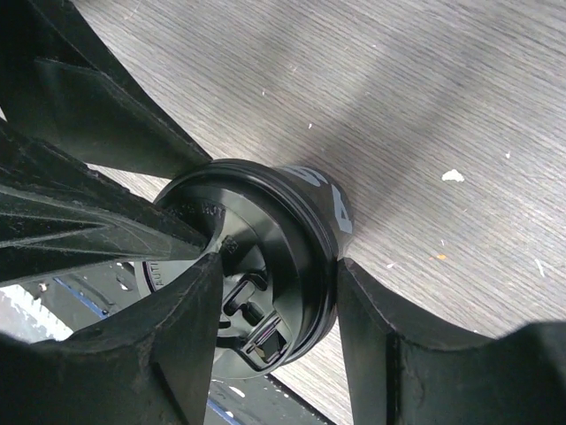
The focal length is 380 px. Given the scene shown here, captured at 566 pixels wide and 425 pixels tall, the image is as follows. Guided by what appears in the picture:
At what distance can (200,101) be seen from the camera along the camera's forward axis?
245mm

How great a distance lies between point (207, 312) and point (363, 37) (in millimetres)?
162

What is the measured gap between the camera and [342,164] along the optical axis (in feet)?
0.73

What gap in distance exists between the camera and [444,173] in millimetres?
203

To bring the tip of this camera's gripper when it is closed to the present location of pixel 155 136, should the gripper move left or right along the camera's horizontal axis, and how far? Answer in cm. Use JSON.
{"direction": "left", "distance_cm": 4.7}

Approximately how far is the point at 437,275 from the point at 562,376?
0.655ft

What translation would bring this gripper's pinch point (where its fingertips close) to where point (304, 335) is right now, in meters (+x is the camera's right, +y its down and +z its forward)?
(0.010, 0.026, -0.008)

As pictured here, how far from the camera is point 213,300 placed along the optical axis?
0.398 ft

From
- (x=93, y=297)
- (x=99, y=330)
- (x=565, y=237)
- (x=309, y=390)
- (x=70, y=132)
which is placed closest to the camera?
(x=99, y=330)

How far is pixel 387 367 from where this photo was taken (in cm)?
6.9

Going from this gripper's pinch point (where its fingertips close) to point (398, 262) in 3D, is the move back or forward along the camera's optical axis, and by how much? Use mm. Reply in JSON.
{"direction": "forward", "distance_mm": 76}

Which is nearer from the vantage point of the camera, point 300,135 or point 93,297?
point 300,135

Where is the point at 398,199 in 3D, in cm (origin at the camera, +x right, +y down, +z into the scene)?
(6.5, -0.7, 21.5)

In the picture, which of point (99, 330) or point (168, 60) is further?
point (168, 60)

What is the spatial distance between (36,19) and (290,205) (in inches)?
3.66

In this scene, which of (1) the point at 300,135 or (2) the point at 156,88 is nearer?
(1) the point at 300,135

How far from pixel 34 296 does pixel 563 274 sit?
16.63 inches

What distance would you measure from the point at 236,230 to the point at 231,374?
0.06m

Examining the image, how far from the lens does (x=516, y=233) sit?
197 mm

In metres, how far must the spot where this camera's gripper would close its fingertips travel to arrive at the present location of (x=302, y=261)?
0.02

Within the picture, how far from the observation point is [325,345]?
0.856 ft

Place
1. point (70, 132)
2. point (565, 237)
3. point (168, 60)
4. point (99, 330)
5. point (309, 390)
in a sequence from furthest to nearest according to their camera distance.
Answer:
point (309, 390) > point (168, 60) > point (565, 237) > point (70, 132) > point (99, 330)

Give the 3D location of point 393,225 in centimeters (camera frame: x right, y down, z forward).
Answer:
(6.4, 0.7, 22.0)

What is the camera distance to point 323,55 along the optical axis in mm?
209

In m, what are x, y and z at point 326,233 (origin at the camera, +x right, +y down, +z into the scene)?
(0.016, 0.008, 0.140)

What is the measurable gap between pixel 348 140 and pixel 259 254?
0.11 meters

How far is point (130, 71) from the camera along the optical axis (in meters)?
0.26
